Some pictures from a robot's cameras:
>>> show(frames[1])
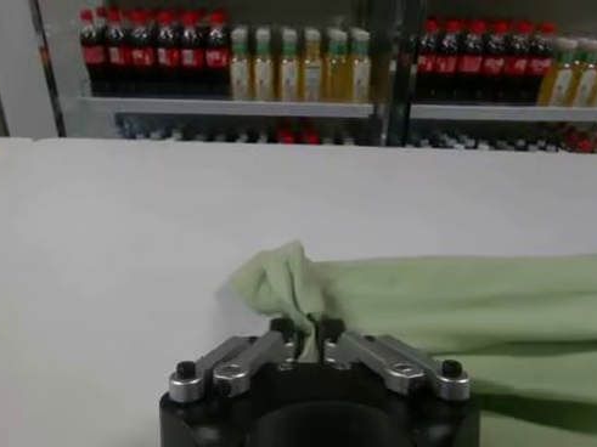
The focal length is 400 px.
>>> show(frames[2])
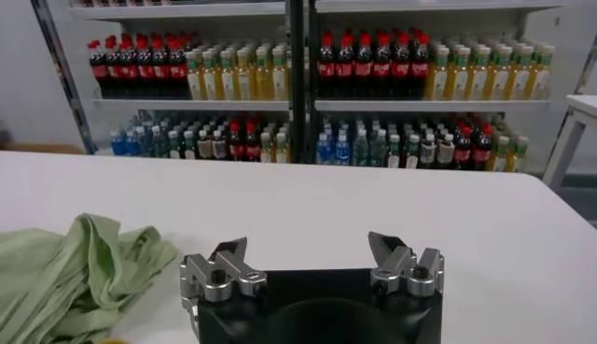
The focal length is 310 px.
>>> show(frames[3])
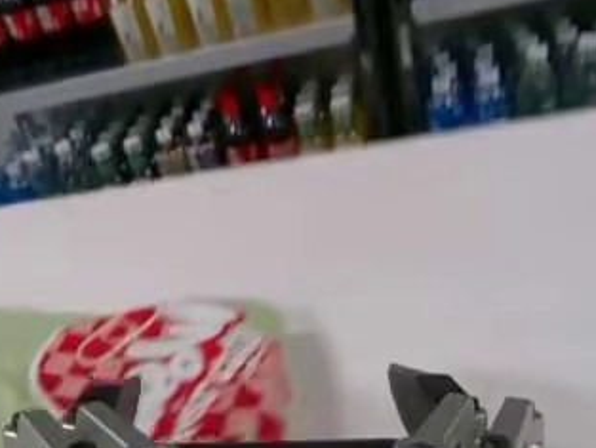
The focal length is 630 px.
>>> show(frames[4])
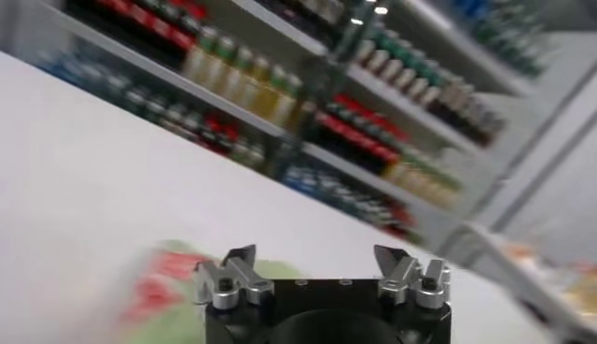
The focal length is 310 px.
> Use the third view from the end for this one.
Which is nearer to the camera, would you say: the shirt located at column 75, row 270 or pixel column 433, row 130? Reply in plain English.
Looking at the shirt located at column 75, row 270 and pixel column 433, row 130, the camera sits closer to the shirt located at column 75, row 270.
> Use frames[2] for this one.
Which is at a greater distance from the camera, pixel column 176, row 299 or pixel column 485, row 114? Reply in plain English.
Out of pixel column 176, row 299 and pixel column 485, row 114, the one further from the camera is pixel column 485, row 114.
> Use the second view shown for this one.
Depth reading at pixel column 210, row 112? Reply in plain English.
Pixel column 210, row 112 is at a depth of 1.565 m.
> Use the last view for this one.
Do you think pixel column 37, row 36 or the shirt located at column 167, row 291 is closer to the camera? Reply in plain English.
Between pixel column 37, row 36 and the shirt located at column 167, row 291, the one that comes first in depth is the shirt located at column 167, row 291.
